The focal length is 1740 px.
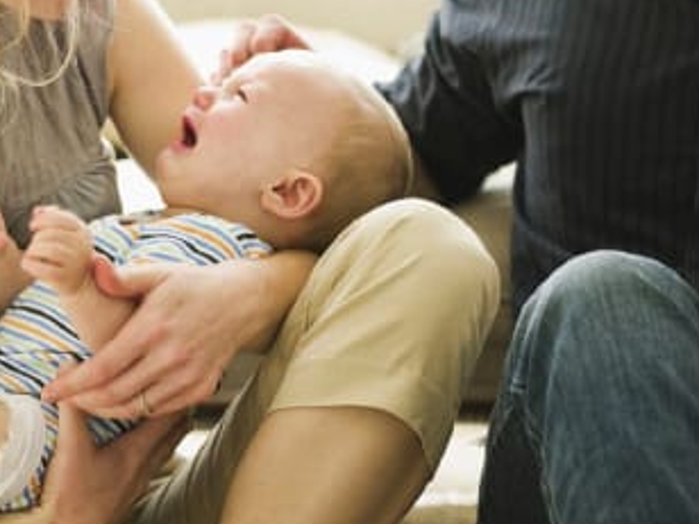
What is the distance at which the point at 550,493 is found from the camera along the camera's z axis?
130cm

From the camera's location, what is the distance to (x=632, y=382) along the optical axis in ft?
4.14

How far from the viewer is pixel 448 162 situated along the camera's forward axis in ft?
6.09

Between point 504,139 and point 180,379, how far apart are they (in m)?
0.58

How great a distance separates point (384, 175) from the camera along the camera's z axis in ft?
5.25

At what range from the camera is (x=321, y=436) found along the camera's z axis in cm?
135

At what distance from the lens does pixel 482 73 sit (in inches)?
70.6

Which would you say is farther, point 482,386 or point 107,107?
point 482,386

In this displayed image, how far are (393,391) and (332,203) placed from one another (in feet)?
0.91

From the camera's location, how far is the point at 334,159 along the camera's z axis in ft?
5.09

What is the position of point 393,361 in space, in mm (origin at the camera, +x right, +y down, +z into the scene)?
(34, 77, 1348)

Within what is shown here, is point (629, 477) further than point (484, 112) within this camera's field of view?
No

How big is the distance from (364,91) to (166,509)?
1.37ft

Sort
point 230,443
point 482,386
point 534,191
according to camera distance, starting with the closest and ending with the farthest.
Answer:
point 230,443 → point 534,191 → point 482,386

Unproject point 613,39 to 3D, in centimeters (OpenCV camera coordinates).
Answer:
(25, -21, 168)

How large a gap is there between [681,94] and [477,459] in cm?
85

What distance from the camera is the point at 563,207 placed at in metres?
1.71

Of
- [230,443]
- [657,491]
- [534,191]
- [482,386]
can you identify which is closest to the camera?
[657,491]

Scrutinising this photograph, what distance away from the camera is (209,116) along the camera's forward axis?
62.0 inches

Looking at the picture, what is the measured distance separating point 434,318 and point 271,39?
1.45 ft

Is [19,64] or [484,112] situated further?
[484,112]

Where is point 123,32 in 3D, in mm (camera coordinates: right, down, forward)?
(-213, -216, 1632)

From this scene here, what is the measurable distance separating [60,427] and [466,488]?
3.09 ft
